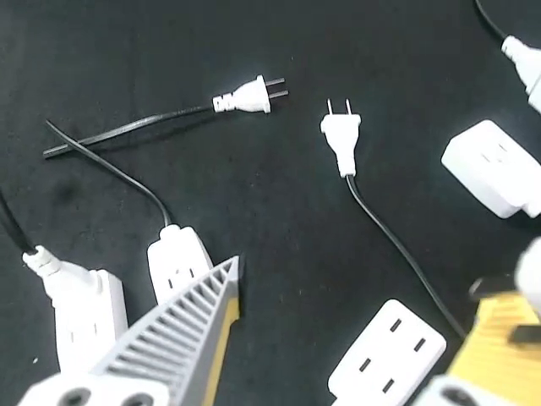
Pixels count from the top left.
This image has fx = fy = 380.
<question>Say the depth of the spot at [314, 113]. I need it in centimetres.</question>
<answer>26.4 centimeters</answer>
<question>How far does the camera sit from the spot at [100, 19] in centimetres?</question>
<answer>34.6 centimeters</answer>
<question>Quick check: how far is the spot at [470, 323] from the spot at [314, 113] in centimetres?</question>
<answer>15.6 centimeters</answer>
<question>Am I right that the spot at [83, 99] is closer to the camera than the spot at [470, 323], or not?</question>
<answer>No</answer>
<question>What's the difference between how far the spot at [80, 187] is and how far the spot at [392, 304] is from the camera in centimetres?</question>
<answer>7.2 centimeters</answer>
<question>Camera-to-spot at [89, 142] range in centimetres?</question>
<answer>27.5 centimeters</answer>
<question>Please compute the straight-line distance between the spot at [392, 304] and the spot at [100, 19]. I need it in centimetres.</question>
<answer>33.6 centimeters</answer>
